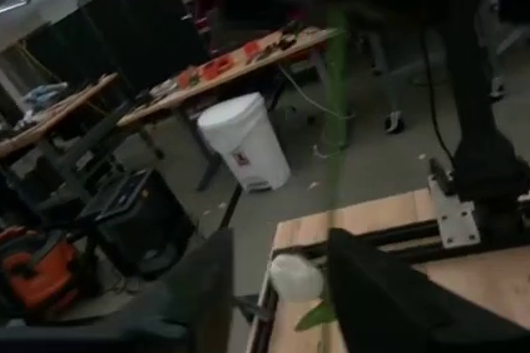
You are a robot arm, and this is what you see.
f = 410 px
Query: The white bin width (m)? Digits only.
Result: 0.37
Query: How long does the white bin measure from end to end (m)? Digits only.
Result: 0.63
